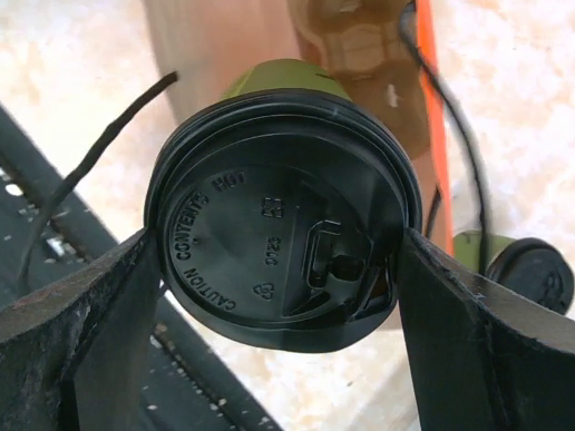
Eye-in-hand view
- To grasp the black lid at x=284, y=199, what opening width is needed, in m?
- 0.074 meters.
